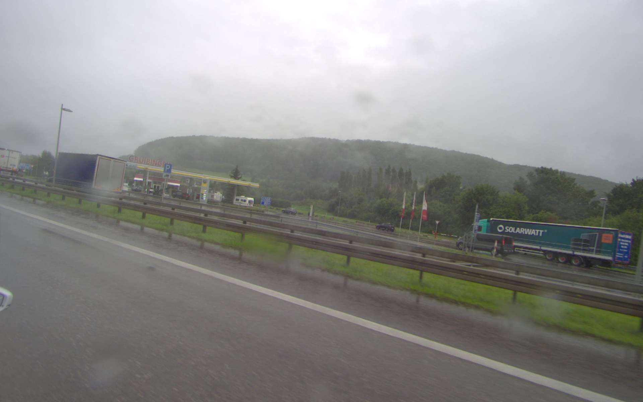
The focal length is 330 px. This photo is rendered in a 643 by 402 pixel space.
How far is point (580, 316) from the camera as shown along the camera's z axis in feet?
24.5

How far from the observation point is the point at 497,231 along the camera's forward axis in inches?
1654

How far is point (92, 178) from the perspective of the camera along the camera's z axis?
1170 inches

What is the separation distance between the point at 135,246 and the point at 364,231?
1978 cm

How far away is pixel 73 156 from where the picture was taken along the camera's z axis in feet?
94.2

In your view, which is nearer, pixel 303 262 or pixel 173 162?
pixel 303 262

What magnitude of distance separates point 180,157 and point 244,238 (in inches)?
511

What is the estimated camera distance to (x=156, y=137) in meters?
20.7

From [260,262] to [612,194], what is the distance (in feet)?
306

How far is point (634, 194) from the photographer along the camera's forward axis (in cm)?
7074

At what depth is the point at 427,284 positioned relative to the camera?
778 centimetres

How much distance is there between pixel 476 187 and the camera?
79891mm

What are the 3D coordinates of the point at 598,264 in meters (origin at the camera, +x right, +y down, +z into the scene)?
(26.58, 5.03, 31.89)

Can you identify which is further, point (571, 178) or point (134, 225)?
point (571, 178)

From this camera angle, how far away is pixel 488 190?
251 feet

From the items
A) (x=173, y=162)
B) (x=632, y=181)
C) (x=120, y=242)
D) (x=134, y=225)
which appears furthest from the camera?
(x=632, y=181)

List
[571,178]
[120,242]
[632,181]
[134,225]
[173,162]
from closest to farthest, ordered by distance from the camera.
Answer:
[120,242]
[134,225]
[173,162]
[632,181]
[571,178]

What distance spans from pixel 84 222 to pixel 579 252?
47.6 m

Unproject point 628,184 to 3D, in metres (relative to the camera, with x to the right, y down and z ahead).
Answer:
(67.53, -5.44, 73.18)

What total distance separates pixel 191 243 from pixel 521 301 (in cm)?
928

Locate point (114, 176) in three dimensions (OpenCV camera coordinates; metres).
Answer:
(-19.59, -3.06, 31.00)

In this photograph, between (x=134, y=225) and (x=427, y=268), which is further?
(x=134, y=225)

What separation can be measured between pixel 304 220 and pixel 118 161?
18350 millimetres
